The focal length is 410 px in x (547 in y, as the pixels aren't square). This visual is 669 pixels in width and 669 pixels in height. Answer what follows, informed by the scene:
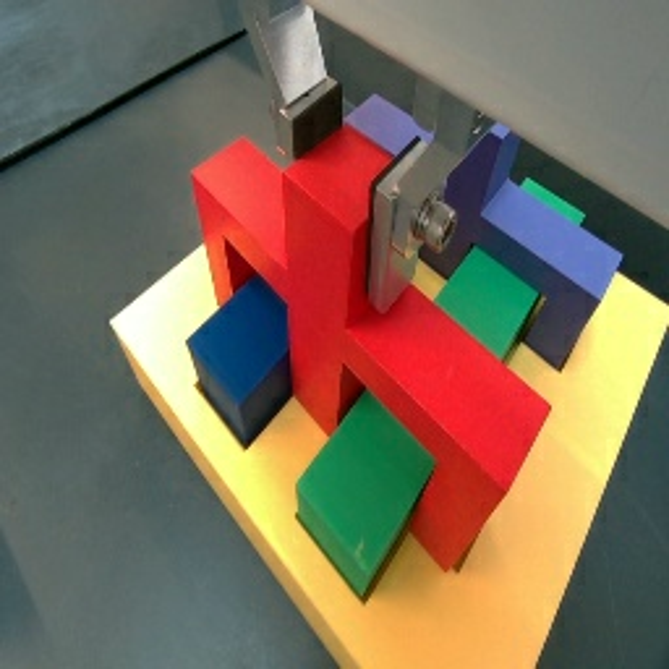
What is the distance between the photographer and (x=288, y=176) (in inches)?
4.86

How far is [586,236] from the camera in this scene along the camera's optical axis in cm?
20.1

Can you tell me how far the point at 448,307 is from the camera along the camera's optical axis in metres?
0.198

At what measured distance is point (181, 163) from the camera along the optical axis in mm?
371

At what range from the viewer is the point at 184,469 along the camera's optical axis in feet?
0.796

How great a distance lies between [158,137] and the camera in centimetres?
38.9

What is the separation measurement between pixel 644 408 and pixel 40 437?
39.0 cm

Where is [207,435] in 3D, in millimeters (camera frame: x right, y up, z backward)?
(-57, -36, -194)

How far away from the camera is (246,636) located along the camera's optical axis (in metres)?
0.204

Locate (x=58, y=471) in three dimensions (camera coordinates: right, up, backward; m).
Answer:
(-0.159, -0.061, -0.240)

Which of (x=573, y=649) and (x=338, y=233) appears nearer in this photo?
(x=338, y=233)

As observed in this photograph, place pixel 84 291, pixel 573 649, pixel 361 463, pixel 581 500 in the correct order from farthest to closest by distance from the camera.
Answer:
pixel 84 291
pixel 573 649
pixel 581 500
pixel 361 463

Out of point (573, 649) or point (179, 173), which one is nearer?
point (573, 649)

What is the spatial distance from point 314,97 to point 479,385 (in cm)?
8.5

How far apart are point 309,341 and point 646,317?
0.676 ft

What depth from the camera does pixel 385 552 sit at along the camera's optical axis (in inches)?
5.64

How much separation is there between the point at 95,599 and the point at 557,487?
234 millimetres

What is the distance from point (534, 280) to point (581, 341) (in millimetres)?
50

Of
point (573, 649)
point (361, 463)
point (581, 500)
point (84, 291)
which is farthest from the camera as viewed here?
point (84, 291)

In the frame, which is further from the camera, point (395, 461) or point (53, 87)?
point (53, 87)

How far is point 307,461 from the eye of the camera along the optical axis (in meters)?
0.189

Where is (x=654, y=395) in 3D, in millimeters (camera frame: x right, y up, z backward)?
(223, -32, -275)

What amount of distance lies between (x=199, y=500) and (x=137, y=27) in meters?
0.379
